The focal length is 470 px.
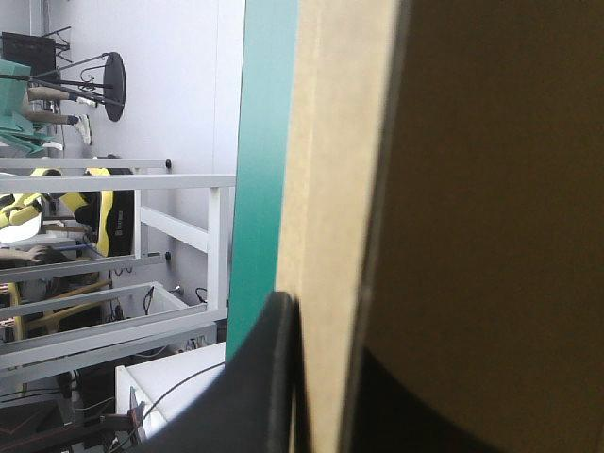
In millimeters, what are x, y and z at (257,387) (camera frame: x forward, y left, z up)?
(75, 7, -30)

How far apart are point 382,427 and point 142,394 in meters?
1.81

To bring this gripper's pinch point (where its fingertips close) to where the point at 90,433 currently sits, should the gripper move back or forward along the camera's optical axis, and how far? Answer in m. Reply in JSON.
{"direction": "forward", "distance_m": 1.448}

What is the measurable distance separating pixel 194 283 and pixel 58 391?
0.93 meters

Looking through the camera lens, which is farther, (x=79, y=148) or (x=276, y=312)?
(x=79, y=148)

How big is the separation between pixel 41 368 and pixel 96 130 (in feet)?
8.87

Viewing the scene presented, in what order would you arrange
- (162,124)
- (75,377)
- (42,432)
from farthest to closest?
(162,124), (75,377), (42,432)

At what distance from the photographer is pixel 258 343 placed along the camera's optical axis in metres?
0.09

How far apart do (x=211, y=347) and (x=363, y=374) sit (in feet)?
6.90

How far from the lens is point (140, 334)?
216.7cm

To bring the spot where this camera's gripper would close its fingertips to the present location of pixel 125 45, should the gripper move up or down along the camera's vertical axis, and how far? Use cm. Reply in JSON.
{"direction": "up", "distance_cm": 121.7}

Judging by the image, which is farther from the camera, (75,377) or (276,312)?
(75,377)

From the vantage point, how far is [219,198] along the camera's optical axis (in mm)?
2412

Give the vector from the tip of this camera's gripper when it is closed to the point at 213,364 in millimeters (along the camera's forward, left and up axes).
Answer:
(1776, 345, -624)

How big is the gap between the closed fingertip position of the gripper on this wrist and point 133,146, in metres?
3.71

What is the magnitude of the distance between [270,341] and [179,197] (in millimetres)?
3021

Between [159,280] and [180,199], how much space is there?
78.5 centimetres

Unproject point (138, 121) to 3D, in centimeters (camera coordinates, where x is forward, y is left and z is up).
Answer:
(346.9, 118.6, 60.5)

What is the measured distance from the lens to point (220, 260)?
7.965ft

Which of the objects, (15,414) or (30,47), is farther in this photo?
(30,47)

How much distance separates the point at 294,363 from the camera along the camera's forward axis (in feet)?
0.32

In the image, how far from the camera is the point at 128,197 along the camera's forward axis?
3756 mm

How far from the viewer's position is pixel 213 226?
244.0cm

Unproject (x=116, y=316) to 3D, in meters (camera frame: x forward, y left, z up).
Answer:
(3.777, 1.462, -0.915)

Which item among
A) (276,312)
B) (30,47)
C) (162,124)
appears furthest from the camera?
(30,47)

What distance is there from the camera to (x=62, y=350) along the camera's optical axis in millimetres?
1954

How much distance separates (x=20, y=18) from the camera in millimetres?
4703
